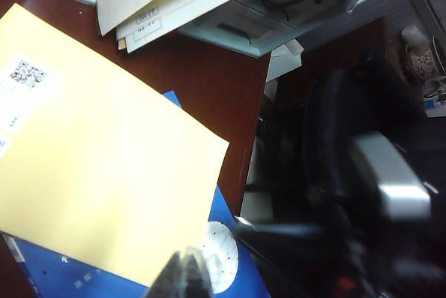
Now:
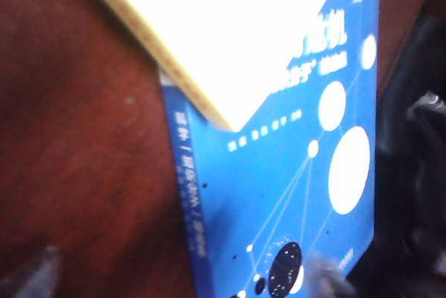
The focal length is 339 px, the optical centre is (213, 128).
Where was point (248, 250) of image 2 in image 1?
out of view
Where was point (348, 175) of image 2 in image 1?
[216, 260]
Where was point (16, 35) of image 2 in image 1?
out of view
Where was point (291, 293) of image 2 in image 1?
out of view
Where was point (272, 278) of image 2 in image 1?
out of view
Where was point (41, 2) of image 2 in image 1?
out of view
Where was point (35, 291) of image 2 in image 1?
on the gripper
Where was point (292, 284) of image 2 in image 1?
out of view
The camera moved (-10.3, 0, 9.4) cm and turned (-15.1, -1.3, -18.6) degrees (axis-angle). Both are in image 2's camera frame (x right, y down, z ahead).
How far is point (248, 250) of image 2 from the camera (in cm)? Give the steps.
Match in image 1: out of view, so can't triangulate
Estimated depth ≈ 15.8 cm
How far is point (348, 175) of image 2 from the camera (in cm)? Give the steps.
Match in image 1: (216, 260)
Lens distortion: small
Without the rotation = (216, 260) rotated by (15.1, 1.3, 18.6) degrees = (197, 162)
Parallax in x = 197 − 348 = -151 px
Pixels from centre = 197 − 213 = -16 px
Depth = (focal length × move right − pixels from centre × move ahead) ÷ parallax = (339 × (-10.3) − (-16) × 9.4) ÷ (-151) = (-3491.7 − (-150.4)) ÷ (-151) = -3341.3 ÷ (-151) = 22.1 cm
